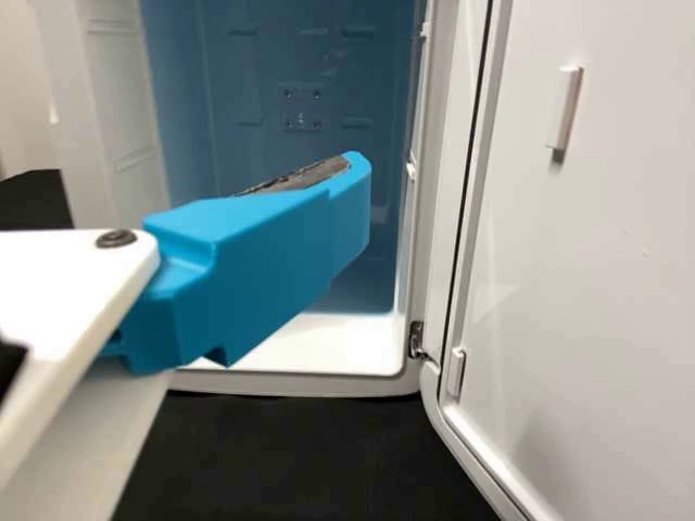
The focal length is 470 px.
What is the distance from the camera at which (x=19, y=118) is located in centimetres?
106.0

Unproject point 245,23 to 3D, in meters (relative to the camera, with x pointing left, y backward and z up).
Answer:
(0.093, -0.455, 0.227)

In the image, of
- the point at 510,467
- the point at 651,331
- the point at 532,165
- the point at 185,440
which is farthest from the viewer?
the point at 185,440

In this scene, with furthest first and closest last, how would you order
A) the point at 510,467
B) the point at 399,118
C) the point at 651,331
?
the point at 399,118, the point at 510,467, the point at 651,331

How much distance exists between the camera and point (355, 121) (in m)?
0.492

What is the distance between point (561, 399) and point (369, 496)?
0.142 meters

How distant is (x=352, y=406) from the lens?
378 mm

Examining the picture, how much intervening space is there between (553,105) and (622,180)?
4.7cm

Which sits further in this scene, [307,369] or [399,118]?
[399,118]

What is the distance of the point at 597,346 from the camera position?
211 millimetres

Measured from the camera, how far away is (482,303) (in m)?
0.285

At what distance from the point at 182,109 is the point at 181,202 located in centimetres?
8.6

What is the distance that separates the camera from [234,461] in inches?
13.13

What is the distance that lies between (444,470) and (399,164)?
30.7cm

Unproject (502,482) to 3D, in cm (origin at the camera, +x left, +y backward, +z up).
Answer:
(-9.4, -28.1, -13.0)

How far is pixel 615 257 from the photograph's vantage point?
0.649 feet

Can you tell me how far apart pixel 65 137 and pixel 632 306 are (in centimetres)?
32.8

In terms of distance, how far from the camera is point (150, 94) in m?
0.369

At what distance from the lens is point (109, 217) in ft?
1.072

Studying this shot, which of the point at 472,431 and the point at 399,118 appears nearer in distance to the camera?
the point at 472,431

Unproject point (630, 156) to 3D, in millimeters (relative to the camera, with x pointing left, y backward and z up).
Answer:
(-112, -186, 41)

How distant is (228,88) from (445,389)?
1.176 ft

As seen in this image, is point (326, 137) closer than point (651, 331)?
No
